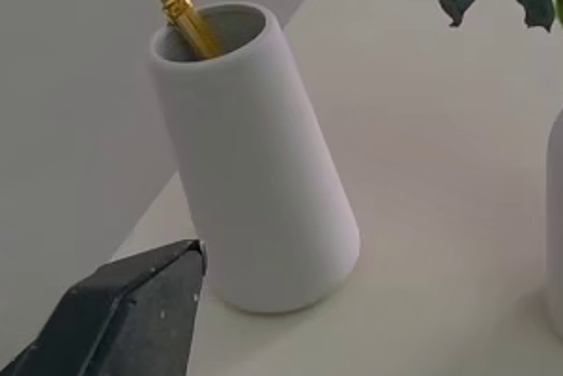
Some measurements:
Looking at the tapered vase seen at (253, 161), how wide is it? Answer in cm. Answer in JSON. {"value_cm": 7.0}
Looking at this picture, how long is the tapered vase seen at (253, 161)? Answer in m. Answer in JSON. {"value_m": 0.152}
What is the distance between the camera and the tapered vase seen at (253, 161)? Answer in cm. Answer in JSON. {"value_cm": 32.1}
